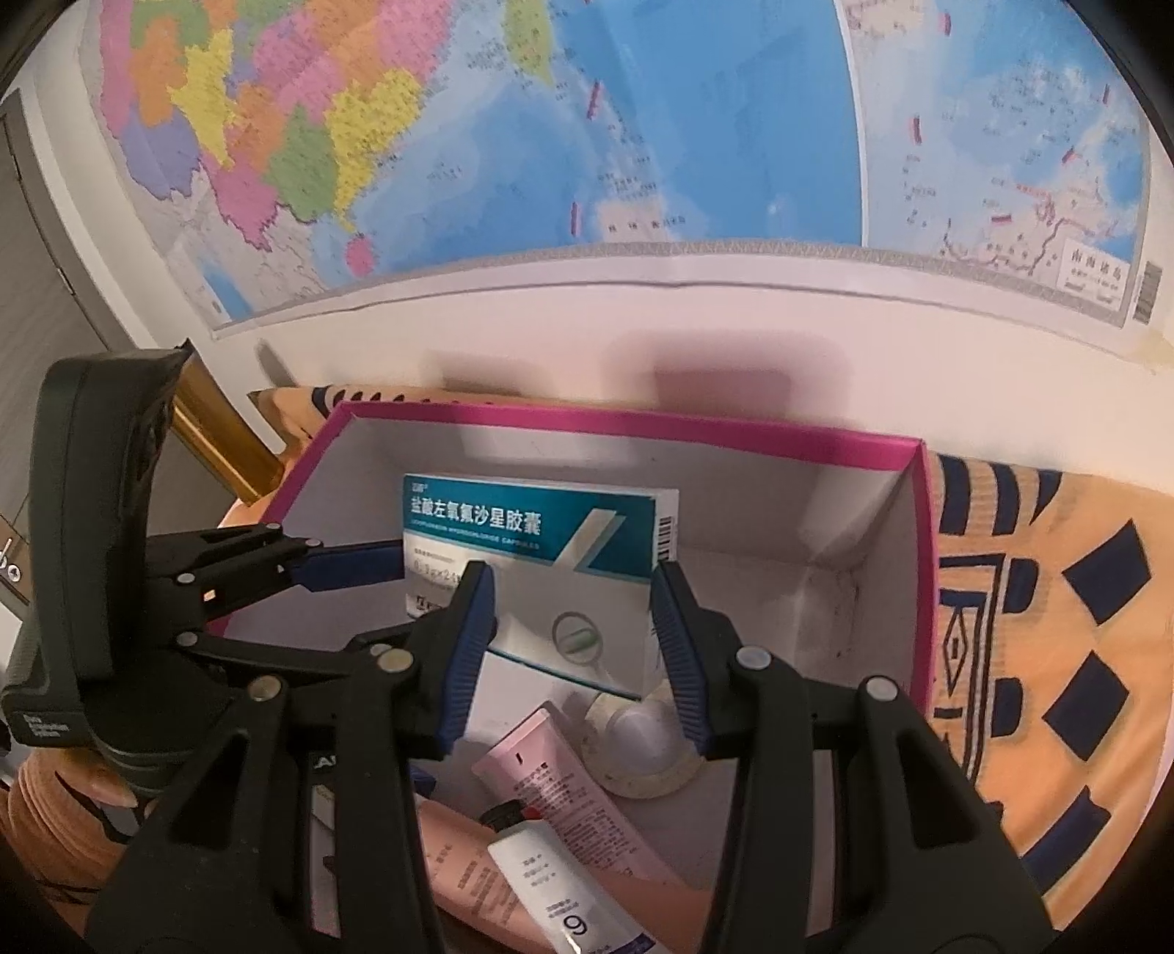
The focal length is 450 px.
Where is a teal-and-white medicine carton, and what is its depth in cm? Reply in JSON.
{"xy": [572, 555], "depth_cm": 13.7}
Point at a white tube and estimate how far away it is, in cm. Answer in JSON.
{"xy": [523, 846], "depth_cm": 10.6}
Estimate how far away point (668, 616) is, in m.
0.099
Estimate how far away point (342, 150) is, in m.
0.181
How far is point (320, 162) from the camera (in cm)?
19.2
